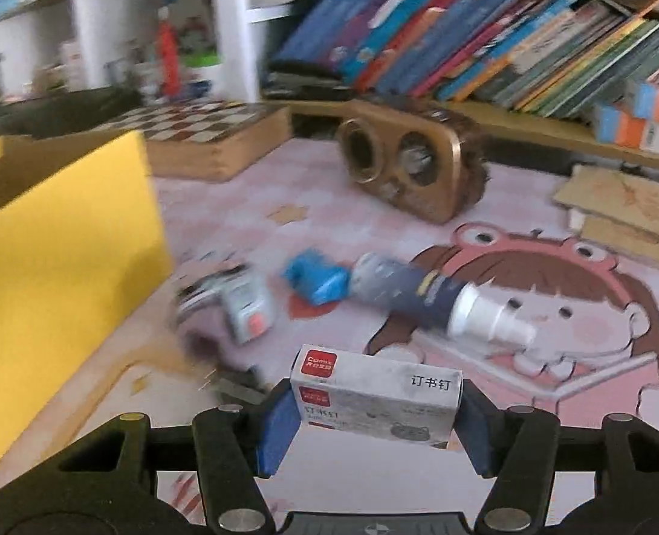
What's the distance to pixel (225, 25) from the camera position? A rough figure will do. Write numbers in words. fifty-two centimetres
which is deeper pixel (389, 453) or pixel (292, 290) pixel (292, 290)
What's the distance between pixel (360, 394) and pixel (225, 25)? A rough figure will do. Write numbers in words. fifty-five centimetres
